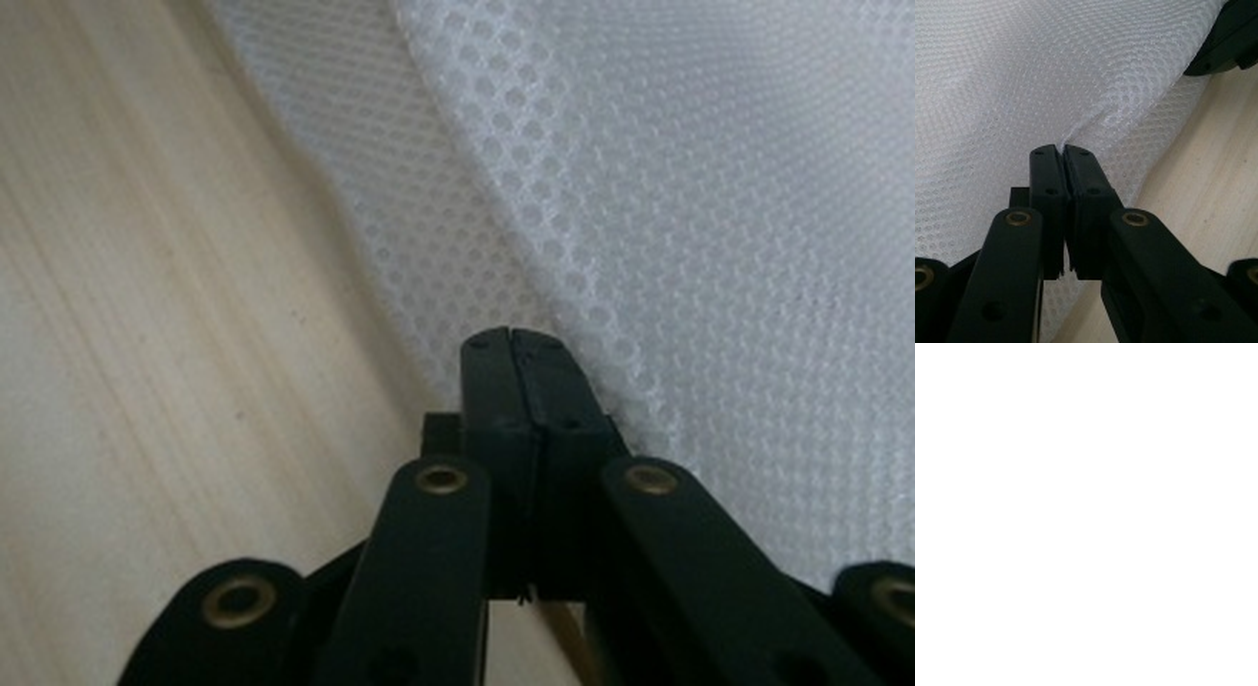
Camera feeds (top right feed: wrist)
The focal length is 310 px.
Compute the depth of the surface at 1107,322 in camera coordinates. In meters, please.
About 0.135m.
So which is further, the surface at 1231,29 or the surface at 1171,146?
The surface at 1171,146.
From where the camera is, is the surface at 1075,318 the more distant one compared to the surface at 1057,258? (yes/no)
Yes.
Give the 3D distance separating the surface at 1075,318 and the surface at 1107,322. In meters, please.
About 0.013m.
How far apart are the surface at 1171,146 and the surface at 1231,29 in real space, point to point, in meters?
About 0.054m.
